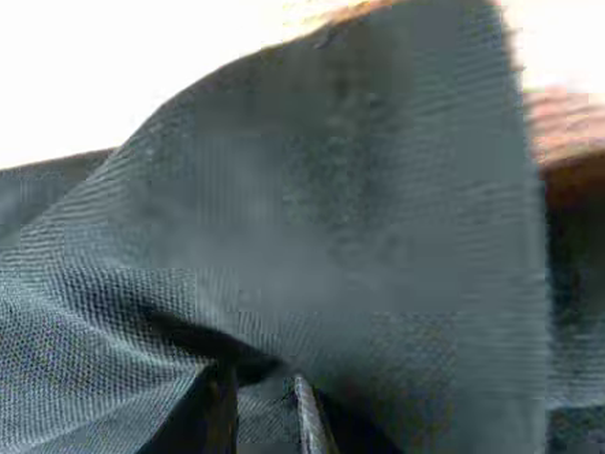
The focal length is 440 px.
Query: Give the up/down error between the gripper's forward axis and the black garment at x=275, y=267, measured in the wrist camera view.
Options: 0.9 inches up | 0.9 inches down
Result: 0.9 inches up
